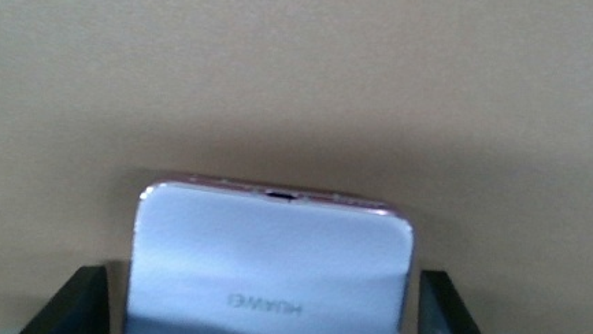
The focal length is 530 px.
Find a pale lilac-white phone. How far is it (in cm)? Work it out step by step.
Location: (265, 300)
Opposite edges: (128, 292), (399, 324)
Apparent size = sqrt((399 - 128)**2 + (324 - 292)**2) = 273 px
Real size ~ 7.2 cm
Distance = focal length * real size / apparent size = 530 * 7.2 / 273 = 14.0 cm
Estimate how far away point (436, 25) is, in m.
0.159
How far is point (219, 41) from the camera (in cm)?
15.5
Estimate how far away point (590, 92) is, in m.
0.163
